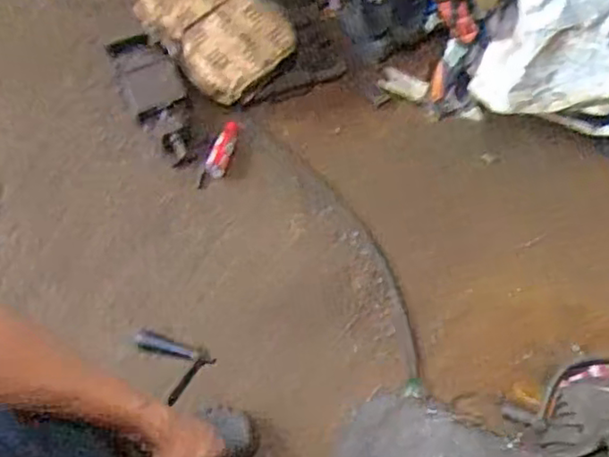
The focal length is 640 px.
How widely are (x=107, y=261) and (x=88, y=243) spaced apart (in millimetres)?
70

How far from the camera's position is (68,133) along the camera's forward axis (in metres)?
1.74

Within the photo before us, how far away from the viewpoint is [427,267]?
5.474 feet

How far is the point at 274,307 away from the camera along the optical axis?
5.156 ft

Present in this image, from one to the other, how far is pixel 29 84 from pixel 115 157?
0.38 metres

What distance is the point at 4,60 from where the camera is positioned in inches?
72.01

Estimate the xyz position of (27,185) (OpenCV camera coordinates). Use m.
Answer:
(-0.733, -0.115, 1.726)

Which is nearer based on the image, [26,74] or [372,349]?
[372,349]

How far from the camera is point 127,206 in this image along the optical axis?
1665 mm

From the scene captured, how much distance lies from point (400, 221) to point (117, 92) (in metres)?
0.82

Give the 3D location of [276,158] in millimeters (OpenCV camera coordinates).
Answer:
(-68, -173, 1585)

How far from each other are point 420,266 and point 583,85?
0.59 m

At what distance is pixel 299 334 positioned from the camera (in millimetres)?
1545

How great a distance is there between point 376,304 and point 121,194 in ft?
2.33

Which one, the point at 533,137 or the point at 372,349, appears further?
the point at 533,137

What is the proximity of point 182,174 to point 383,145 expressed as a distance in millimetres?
556

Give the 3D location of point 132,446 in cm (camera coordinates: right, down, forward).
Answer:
(-15.6, 19.8, 60.9)

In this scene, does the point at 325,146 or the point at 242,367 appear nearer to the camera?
the point at 242,367

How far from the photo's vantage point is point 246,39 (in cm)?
158.0

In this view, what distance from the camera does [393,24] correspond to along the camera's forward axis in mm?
1733

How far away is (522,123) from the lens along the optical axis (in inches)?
66.76
